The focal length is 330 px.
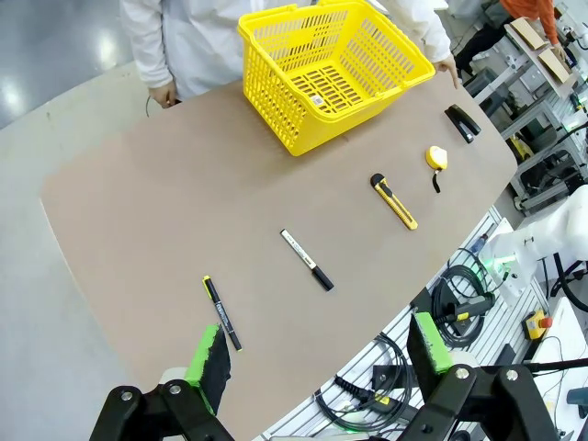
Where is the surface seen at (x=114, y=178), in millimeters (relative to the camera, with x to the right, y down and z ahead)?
(-322, -83, 538)

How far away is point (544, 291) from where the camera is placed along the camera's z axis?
179.8 cm

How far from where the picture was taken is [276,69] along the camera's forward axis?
480 mm

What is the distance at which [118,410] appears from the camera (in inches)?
3.25

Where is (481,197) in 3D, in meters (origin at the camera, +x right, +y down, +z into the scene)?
(0.511, -0.074, 0.800)

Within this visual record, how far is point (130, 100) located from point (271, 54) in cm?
126.4

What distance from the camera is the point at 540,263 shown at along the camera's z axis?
1.96 metres

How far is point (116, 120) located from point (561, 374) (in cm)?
225.3

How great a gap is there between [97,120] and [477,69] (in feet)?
10.62

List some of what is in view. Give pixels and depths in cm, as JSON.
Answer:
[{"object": "pen", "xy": [221, 313], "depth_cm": 51.7}]

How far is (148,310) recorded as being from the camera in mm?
491

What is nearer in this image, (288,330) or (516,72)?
(288,330)

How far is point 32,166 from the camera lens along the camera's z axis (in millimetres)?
1266

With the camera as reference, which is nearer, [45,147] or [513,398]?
[513,398]

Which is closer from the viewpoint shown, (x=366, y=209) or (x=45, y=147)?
(x=366, y=209)

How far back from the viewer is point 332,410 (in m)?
0.64

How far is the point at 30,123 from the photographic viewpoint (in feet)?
4.34

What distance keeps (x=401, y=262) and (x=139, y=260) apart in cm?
49.8
